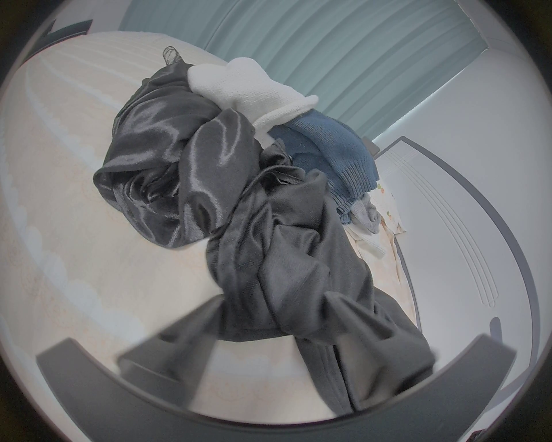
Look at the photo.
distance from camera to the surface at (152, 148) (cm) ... 7
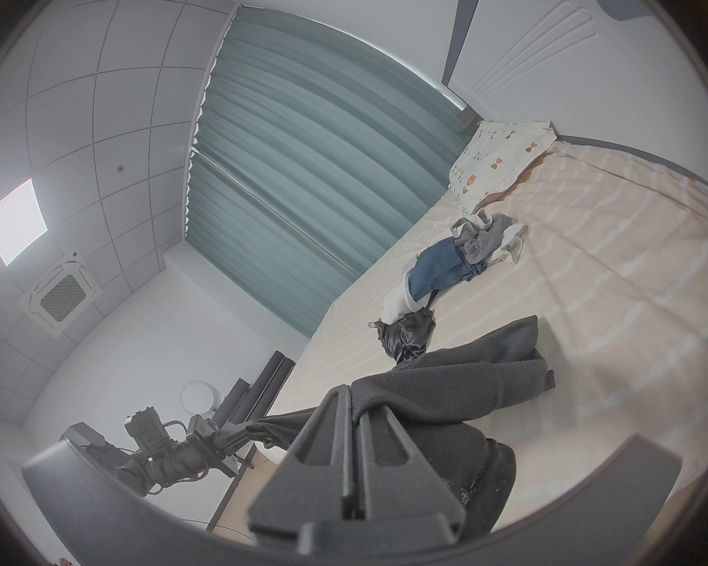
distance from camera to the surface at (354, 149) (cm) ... 146
